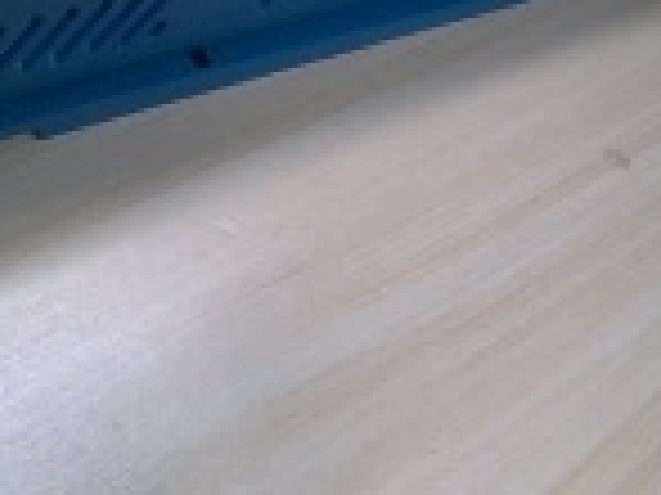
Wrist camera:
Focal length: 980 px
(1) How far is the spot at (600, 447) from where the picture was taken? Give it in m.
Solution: approx. 0.18 meters
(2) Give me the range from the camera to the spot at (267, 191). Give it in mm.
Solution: approx. 184 millimeters
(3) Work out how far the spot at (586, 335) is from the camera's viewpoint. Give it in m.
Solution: approx. 0.20 meters
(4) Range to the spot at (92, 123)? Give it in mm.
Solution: approx. 174 millimeters
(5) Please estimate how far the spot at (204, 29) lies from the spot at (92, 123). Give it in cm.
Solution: approx. 3 centimeters
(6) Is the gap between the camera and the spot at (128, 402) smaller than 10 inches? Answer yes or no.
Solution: yes
